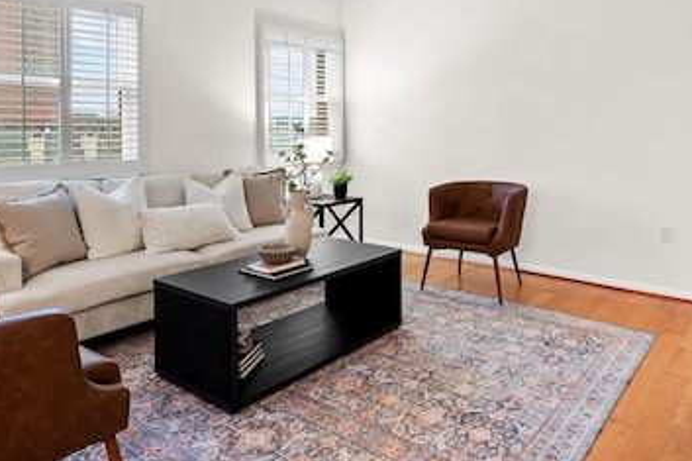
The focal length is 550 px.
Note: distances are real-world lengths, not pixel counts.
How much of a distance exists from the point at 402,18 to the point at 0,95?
3485 mm

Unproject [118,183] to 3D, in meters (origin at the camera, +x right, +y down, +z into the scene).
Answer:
(-1.59, -0.34, 3.90)

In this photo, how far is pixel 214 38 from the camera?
451 cm

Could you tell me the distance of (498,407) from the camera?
8.38ft

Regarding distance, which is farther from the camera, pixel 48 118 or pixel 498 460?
pixel 48 118

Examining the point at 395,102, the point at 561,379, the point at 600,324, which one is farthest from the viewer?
the point at 395,102

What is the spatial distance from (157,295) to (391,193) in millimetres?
3230

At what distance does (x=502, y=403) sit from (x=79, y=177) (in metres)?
3.08

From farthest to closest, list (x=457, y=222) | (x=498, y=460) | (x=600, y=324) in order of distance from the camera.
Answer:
(x=457, y=222) → (x=600, y=324) → (x=498, y=460)

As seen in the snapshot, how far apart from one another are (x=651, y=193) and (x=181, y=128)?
3.65 m

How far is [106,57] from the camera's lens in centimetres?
387

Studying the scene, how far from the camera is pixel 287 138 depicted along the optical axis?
5.25m

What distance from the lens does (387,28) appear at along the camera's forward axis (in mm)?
5365

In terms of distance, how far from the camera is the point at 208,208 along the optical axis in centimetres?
388

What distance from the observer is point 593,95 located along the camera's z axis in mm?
4163

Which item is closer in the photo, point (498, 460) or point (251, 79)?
point (498, 460)

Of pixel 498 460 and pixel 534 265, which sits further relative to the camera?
pixel 534 265

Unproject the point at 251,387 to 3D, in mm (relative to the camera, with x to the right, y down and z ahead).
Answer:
(-428, 710, 2644)

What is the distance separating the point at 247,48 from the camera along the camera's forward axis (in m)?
4.77

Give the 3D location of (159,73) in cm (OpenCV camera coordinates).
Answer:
(-143, -122, 420)

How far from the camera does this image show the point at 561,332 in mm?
3385

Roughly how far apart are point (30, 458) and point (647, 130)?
4124 mm

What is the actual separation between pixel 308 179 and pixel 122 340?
8.25 feet
